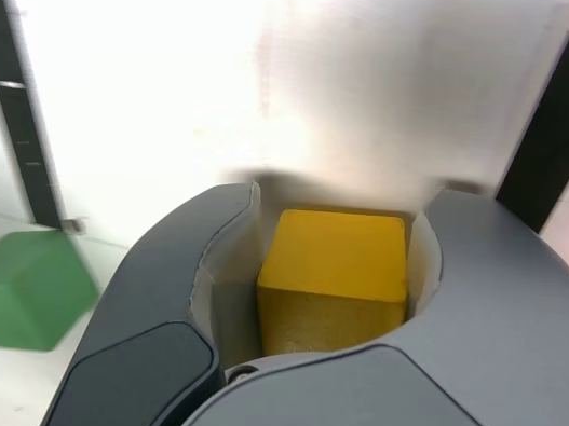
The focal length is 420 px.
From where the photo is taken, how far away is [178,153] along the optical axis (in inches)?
6.17

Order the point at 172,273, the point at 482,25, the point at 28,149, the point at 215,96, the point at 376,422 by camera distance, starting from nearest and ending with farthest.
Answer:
the point at 376,422
the point at 172,273
the point at 482,25
the point at 215,96
the point at 28,149

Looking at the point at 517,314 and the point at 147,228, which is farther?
the point at 147,228

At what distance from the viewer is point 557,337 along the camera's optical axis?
64 millimetres

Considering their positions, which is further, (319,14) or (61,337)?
(61,337)

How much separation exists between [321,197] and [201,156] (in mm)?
46

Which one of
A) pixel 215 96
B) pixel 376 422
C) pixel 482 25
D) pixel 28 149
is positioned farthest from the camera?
pixel 28 149

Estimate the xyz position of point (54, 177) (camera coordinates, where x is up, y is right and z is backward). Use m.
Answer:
(0.016, -0.100, -0.177)

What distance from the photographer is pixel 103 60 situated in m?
0.144

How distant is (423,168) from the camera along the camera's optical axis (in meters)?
0.139

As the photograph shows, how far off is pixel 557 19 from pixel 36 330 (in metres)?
0.211

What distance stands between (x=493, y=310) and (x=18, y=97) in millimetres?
176

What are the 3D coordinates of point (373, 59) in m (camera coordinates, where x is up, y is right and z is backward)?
(0.044, 0.026, -0.125)

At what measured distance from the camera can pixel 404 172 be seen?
141 millimetres

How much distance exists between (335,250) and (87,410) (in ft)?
0.267

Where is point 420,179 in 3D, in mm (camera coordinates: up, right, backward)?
(11, 44, -141)

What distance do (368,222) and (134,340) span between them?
87 mm

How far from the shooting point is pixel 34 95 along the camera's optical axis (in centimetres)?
15.8

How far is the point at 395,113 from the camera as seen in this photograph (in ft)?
0.432

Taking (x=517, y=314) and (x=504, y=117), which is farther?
(x=504, y=117)

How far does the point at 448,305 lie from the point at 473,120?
0.253 feet

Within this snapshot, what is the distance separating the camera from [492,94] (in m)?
0.123

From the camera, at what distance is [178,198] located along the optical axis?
6.60 inches
